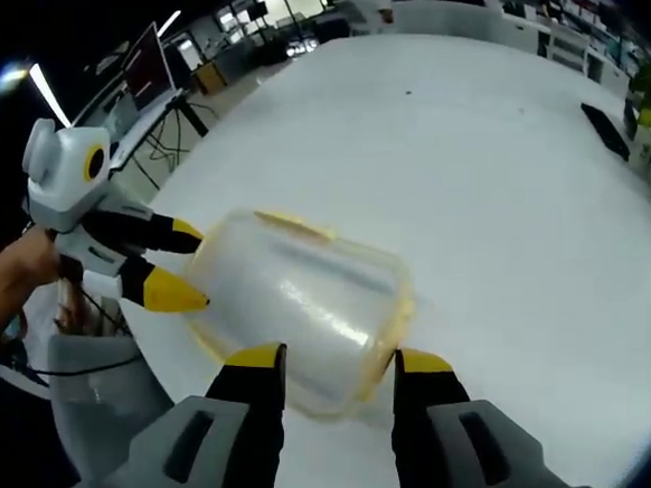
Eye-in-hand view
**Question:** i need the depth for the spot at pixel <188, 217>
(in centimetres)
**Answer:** 35.7 cm

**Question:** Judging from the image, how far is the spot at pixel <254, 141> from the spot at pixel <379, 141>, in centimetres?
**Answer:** 24.3 cm

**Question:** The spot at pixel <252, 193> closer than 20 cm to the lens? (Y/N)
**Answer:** N

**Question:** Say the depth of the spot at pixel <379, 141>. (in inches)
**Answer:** 11.6 in

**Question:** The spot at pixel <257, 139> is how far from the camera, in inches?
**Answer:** 16.0 in

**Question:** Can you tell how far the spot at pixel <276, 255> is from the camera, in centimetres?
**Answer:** 20.4 cm

